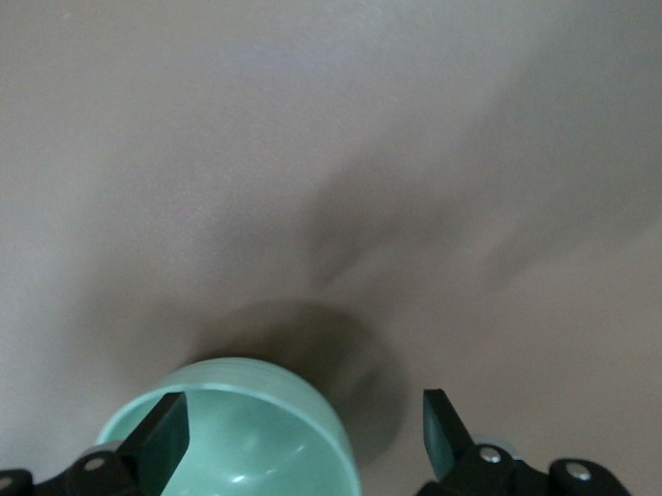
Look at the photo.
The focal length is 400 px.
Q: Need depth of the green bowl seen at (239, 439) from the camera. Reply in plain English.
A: Estimated at 9.3 inches.
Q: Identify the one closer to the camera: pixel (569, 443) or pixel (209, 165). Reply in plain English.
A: Pretty sure it's pixel (209, 165).
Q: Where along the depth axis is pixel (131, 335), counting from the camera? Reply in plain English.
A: Approximately 9.2 inches.
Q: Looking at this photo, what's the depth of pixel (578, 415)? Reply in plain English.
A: 9.1 inches.
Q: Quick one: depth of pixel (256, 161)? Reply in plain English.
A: About 7.7 inches from the camera.
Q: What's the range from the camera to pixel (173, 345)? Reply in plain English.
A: Pixel (173, 345) sits about 9.2 inches away.
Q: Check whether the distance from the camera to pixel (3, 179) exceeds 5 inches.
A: yes
